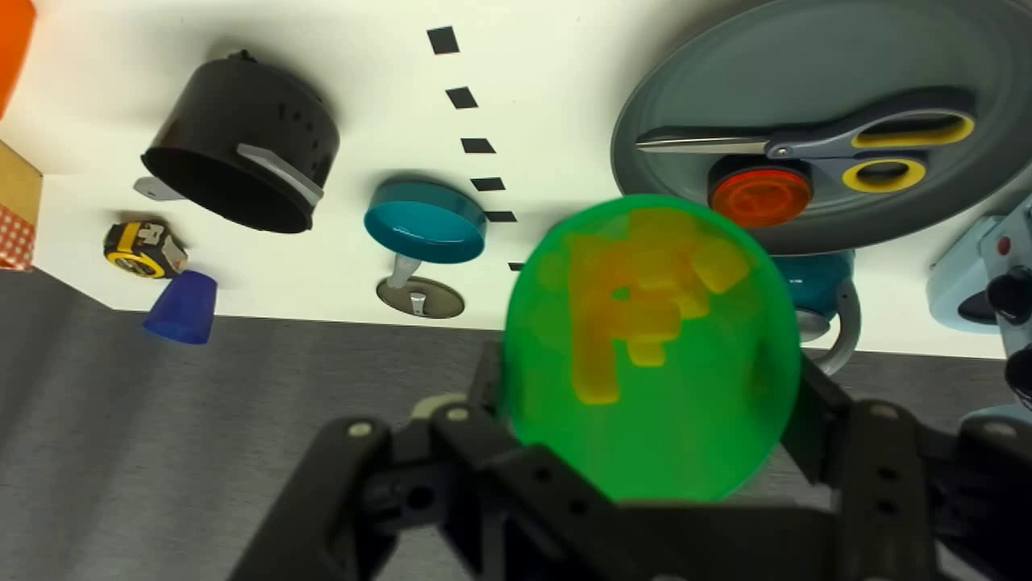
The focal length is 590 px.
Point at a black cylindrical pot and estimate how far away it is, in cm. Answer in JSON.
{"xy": [251, 121], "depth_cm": 38.1}
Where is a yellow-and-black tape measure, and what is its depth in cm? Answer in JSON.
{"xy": [144, 249], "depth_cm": 60.4}
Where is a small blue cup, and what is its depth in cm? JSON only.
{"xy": [185, 308], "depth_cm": 70.1}
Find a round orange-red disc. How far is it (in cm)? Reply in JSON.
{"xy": [762, 198], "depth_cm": 43.1}
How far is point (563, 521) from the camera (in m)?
0.083
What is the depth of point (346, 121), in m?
0.459
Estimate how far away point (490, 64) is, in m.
0.390
